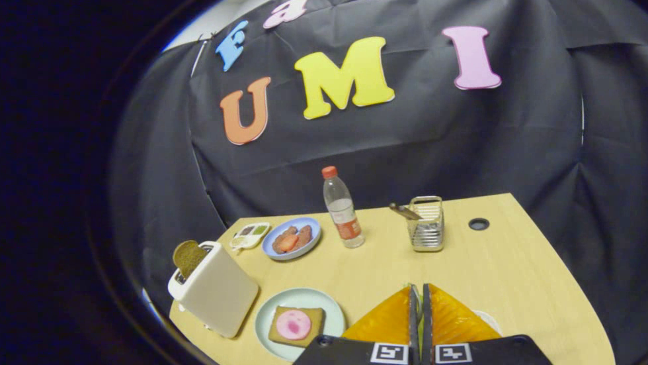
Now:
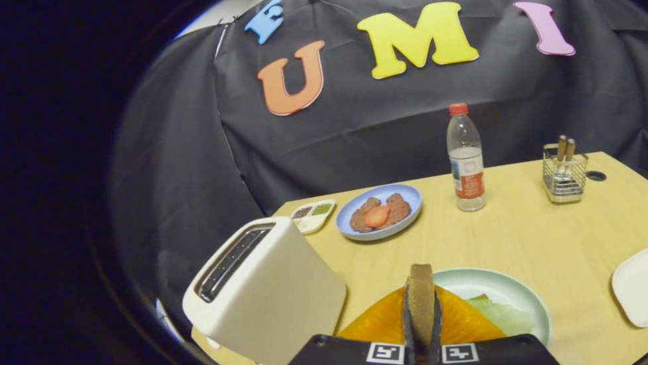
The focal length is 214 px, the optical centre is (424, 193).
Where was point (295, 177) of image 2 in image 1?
[247, 198]
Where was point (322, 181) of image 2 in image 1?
[267, 203]
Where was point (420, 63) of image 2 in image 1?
[342, 105]
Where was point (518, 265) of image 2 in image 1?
[354, 296]
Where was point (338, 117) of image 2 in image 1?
[278, 151]
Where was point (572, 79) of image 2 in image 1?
[497, 112]
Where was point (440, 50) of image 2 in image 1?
[360, 92]
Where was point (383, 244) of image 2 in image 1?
[287, 263]
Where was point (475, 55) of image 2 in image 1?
[391, 96]
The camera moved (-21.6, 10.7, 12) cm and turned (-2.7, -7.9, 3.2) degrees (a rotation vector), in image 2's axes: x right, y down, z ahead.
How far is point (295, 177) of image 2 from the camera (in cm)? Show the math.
Match in image 1: (247, 198)
Lens distortion: too large to triangulate
Estimated depth ≈ 77.1 cm
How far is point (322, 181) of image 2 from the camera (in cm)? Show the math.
Match in image 1: (267, 203)
Lens distortion: too large to triangulate
Estimated depth ≈ 78.4 cm
